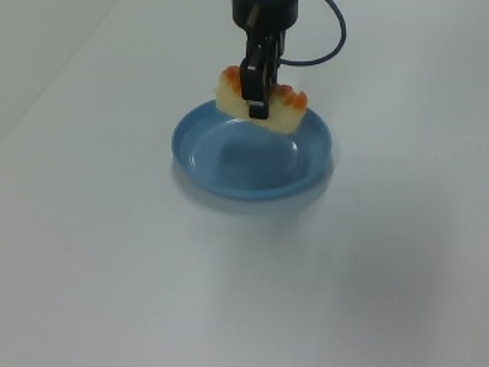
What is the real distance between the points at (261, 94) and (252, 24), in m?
0.082
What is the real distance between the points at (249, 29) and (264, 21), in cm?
2.0
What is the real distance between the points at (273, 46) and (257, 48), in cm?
2.5
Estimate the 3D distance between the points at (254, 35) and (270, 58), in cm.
4.4
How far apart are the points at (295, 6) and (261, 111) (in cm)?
13.6
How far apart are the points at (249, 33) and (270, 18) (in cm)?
3.1
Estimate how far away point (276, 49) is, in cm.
102.6
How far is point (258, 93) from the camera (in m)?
1.021
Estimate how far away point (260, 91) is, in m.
1.018
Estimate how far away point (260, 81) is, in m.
1.003
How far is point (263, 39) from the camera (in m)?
1.002
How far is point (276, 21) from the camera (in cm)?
98.9
